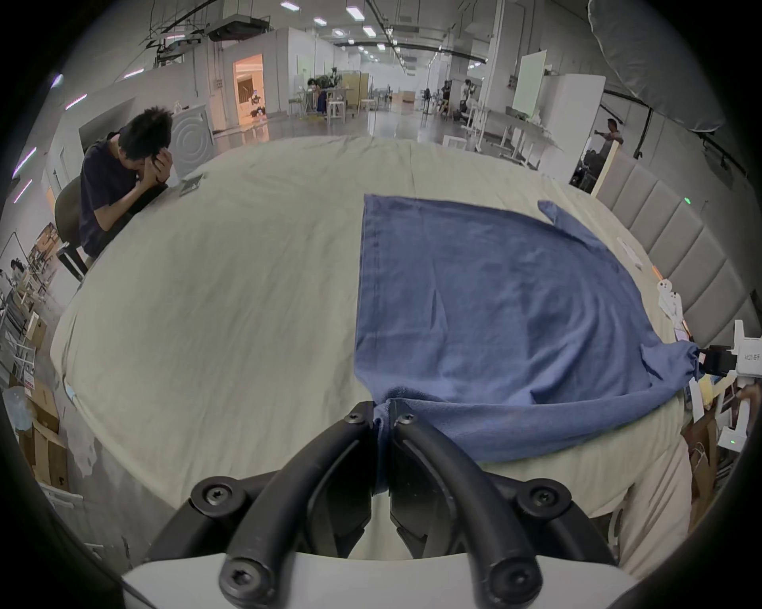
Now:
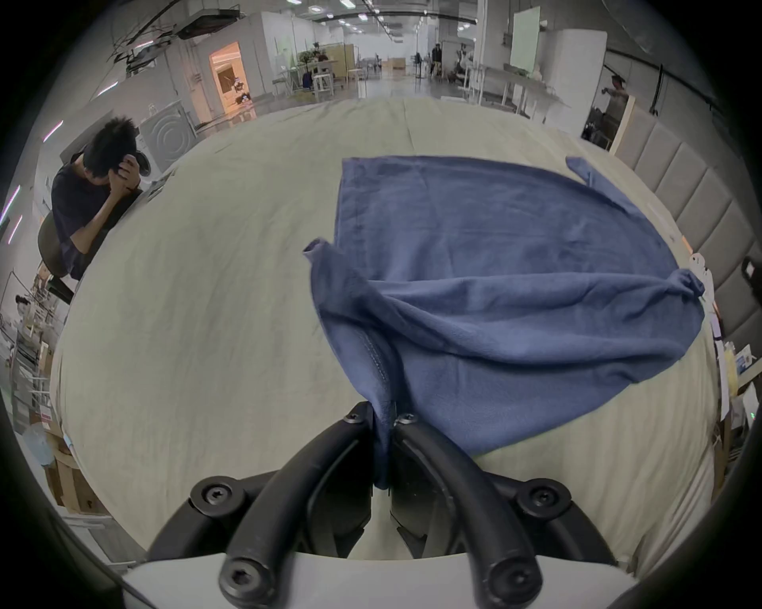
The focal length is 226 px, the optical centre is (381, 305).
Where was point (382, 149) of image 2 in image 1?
[392, 190]
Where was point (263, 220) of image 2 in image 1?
[306, 230]
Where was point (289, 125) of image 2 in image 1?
[314, 155]
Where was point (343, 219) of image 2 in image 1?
[366, 238]
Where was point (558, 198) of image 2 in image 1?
[521, 233]
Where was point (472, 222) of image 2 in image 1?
[450, 247]
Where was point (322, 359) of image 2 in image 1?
[353, 314]
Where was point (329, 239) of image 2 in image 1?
[356, 252]
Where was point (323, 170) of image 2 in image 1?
[349, 200]
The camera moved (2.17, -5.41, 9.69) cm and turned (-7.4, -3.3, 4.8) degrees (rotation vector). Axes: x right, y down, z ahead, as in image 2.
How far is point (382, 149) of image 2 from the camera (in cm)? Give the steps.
In image 1: (392, 190)
Lens distortion: too large to triangulate
Depth by eye ≈ 29.1 cm
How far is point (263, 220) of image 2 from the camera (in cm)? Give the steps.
In image 1: (306, 230)
Lens distortion: too large to triangulate
Depth by eye ≈ 21.4 cm
